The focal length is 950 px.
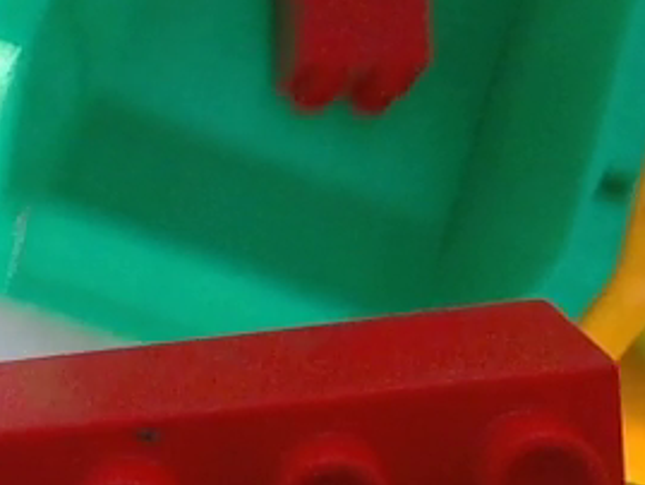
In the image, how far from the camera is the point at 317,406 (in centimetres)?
7.4

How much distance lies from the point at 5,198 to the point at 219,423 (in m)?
0.122

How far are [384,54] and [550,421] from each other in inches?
6.00

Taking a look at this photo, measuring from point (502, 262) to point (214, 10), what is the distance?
0.101 meters

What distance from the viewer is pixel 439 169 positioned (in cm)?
25.0

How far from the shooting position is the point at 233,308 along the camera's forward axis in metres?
0.194

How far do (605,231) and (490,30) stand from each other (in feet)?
0.335

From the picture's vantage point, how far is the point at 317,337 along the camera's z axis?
8.7 centimetres

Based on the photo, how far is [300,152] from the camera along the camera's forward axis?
24.3 cm

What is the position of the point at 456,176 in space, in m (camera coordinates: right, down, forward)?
(0.035, -0.018, 0.251)

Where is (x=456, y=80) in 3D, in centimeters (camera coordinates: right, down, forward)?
(3.6, -4.4, 25.5)

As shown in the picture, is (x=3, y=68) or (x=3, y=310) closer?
(x=3, y=68)

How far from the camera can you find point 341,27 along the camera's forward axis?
0.706ft

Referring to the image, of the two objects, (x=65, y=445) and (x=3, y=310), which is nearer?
(x=65, y=445)

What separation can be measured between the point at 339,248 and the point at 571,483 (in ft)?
0.547

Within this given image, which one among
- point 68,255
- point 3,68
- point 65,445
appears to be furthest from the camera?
point 68,255

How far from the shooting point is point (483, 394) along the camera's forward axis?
0.076m

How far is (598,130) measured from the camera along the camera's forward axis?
7.02 inches

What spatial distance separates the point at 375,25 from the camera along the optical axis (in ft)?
0.713

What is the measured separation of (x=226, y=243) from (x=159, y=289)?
0.150 ft

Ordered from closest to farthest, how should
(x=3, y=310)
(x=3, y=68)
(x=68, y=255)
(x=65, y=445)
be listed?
(x=65, y=445) → (x=3, y=68) → (x=68, y=255) → (x=3, y=310)

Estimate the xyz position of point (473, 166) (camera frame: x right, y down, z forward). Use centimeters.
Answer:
(3.8, -2.0, 24.4)
